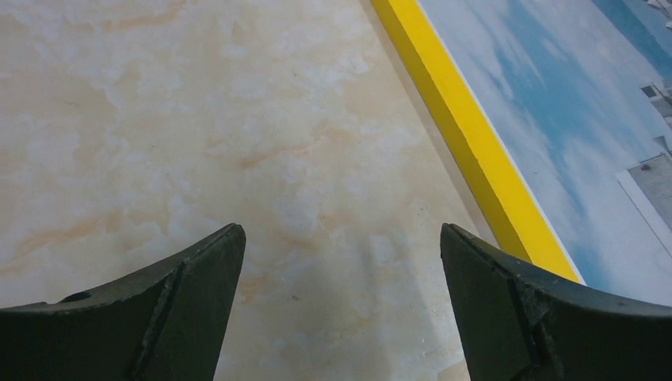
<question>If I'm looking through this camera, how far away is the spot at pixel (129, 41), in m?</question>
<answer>I'd estimate 0.226 m.</answer>
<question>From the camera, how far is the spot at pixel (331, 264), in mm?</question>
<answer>The spot at pixel (331, 264) sits about 185 mm away.</answer>
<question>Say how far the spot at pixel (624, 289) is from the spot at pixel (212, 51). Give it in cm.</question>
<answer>It comes to 29.3 cm.</answer>
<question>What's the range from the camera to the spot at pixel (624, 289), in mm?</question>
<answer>About 193 mm.</answer>
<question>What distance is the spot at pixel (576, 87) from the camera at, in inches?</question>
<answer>About 9.5 in from the camera.</answer>
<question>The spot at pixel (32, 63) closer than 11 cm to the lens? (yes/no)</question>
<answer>No</answer>
